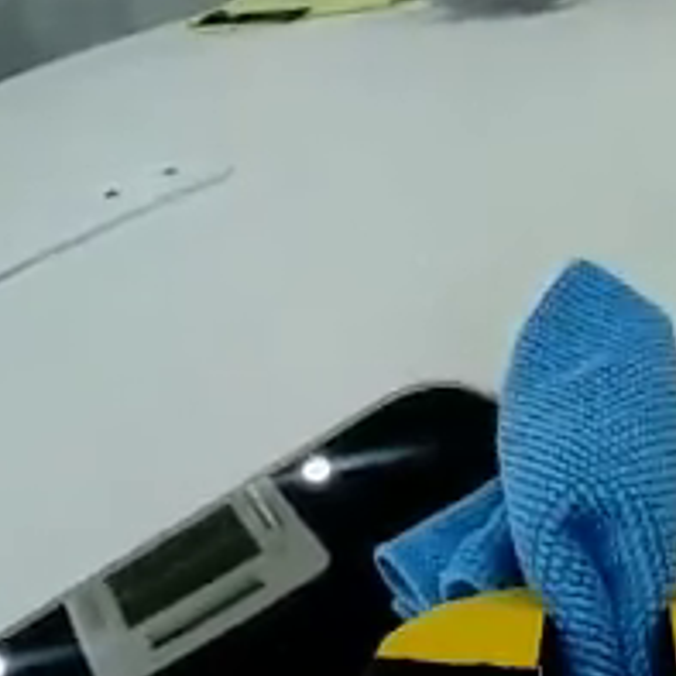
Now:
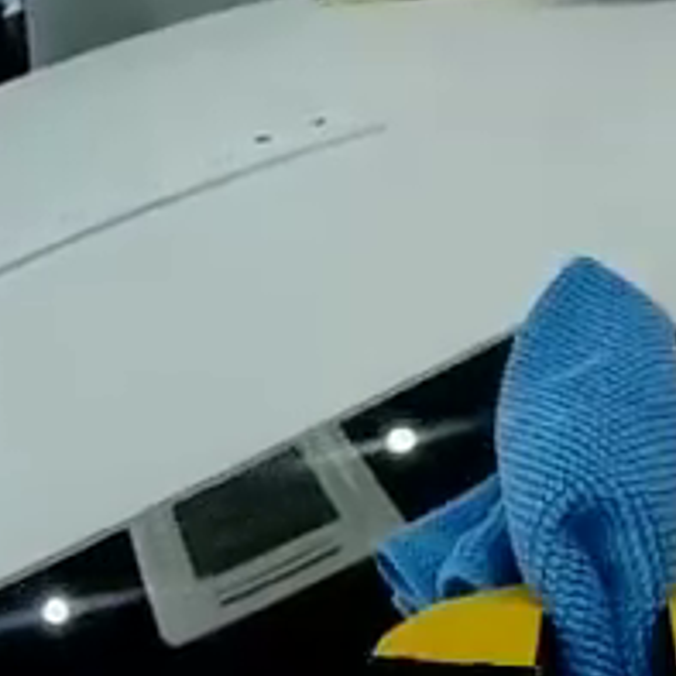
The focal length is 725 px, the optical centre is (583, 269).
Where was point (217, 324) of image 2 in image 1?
[69, 404]
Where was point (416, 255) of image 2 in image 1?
[271, 317]
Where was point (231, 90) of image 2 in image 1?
[102, 132]
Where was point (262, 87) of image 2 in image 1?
[132, 127]
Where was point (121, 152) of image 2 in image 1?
out of view
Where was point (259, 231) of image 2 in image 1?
[114, 294]
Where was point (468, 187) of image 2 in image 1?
[329, 233]
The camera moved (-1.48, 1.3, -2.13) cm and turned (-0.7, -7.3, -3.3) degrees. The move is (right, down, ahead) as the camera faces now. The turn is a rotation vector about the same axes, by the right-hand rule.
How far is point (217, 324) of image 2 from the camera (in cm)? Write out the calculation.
Match in image 1: (69, 404)
Lens distortion: too large to triangulate
Depth ≈ 22.4 cm
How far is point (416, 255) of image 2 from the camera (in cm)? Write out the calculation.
Match in image 1: (271, 317)
Lens distortion: too large to triangulate
Depth ≈ 25.8 cm
